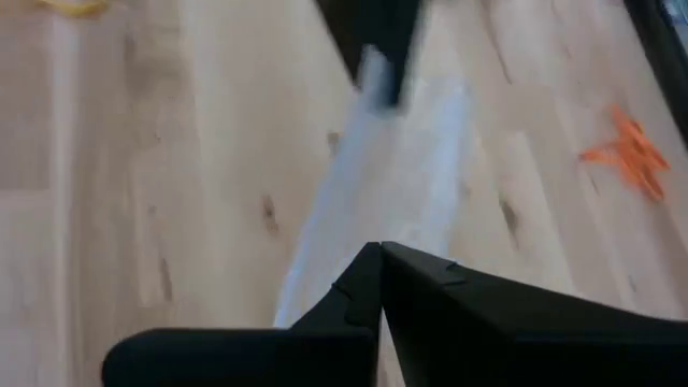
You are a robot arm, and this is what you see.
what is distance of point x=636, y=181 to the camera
It's roughly 31.6 cm from the lens.
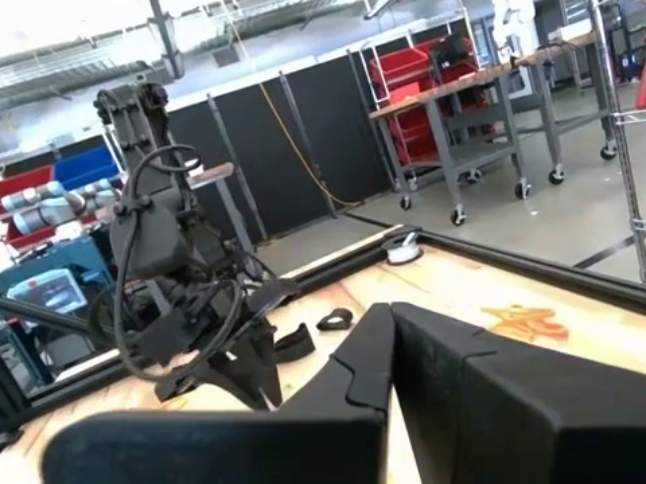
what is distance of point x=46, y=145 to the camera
It's roughly 458.5 cm from the lens.
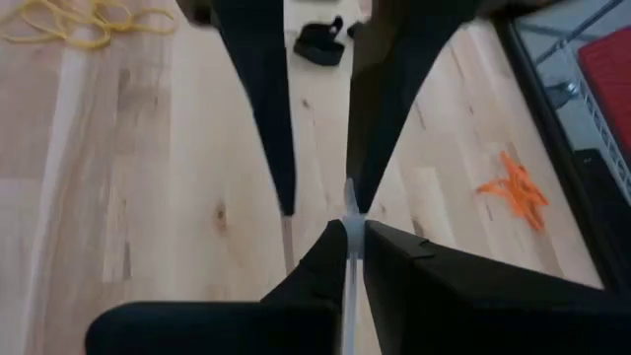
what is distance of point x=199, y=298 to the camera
It's roughly 24.0 cm from the lens.
